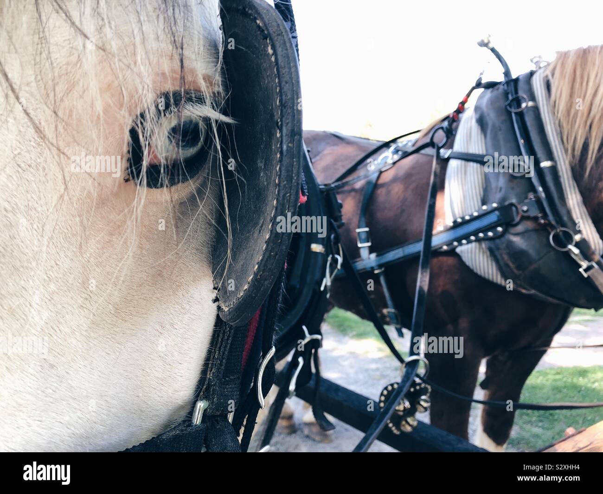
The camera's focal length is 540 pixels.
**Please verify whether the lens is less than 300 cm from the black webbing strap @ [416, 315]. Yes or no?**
Yes

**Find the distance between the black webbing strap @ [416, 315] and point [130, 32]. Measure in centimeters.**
115.9 cm

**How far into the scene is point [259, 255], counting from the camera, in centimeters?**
90.2 cm

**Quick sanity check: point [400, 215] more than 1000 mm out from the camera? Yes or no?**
Yes

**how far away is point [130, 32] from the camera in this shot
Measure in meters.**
0.824 m

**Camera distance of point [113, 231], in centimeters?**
86.0 cm

